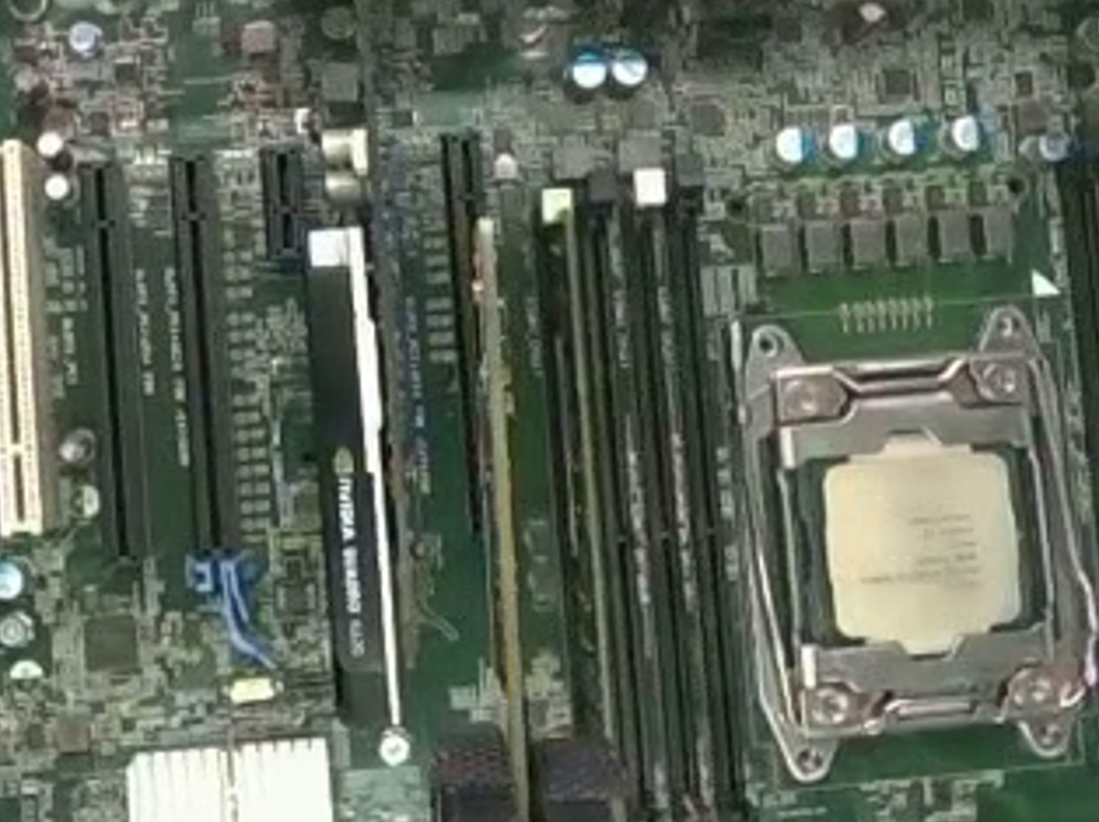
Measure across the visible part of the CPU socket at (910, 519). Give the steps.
Actual span: about 8.2 cm
Edge pixels: (893, 361), (934, 726)
Apparent span = sqrt((934 - 893)^2 + (726 - 361)^2) = 367 px
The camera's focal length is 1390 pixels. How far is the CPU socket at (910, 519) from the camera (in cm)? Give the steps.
Depth = focal length * actual span / apparent span = 1390 * 8.2 / 367 = 31.1 cm
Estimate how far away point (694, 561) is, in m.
0.312
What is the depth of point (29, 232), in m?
0.305
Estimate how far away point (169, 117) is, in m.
0.318
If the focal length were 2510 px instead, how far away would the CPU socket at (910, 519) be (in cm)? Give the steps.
Depth = focal length * actual span / apparent span = 2510 * 8.2 / 367 = 56.1 cm
